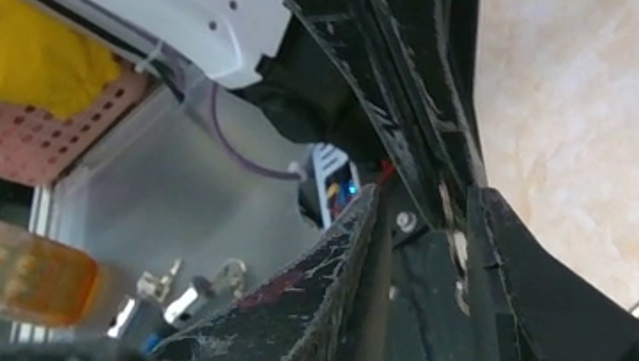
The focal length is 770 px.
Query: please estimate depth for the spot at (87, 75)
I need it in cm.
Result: ~87.3 cm
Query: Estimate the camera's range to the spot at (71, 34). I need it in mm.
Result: ~848 mm
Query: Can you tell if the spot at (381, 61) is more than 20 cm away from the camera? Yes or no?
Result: no
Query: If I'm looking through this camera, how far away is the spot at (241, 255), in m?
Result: ~0.687 m
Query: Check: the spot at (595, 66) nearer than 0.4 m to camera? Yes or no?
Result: no
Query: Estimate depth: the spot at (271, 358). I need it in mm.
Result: ~73 mm
